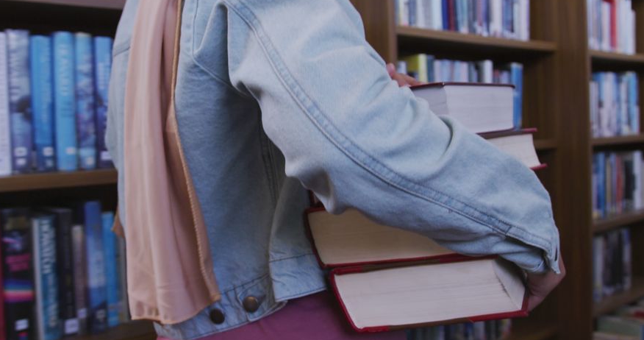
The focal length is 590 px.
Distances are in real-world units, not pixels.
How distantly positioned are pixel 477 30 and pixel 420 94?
0.99m

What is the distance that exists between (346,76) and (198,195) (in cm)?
21

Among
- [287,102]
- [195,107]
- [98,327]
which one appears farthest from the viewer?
[98,327]

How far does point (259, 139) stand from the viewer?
605 mm

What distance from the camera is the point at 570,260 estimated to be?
1821mm

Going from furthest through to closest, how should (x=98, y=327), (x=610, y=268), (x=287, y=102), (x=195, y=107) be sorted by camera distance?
(x=610, y=268), (x=98, y=327), (x=195, y=107), (x=287, y=102)

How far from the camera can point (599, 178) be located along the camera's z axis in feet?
6.72

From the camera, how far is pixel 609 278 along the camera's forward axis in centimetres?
211

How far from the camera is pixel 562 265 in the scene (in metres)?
0.61

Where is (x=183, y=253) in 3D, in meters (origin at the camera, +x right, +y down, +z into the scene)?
(-0.15, 0.09, 0.62)

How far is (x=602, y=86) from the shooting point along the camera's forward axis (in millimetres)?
2070

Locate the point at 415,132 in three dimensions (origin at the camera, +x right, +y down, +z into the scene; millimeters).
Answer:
(75, -31, 482)

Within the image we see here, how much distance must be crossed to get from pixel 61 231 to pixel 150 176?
524mm

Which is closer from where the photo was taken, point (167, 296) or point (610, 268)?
point (167, 296)

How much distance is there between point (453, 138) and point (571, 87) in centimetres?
143

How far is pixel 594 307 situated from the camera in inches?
75.6

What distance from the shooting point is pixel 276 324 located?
0.62 meters

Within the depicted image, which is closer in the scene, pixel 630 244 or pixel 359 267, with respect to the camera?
pixel 359 267

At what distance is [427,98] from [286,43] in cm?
24

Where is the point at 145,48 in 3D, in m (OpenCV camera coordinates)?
(-0.18, -0.13, 0.61)

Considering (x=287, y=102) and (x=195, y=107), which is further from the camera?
(x=195, y=107)

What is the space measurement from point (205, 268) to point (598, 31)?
6.21ft

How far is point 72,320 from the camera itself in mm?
1038
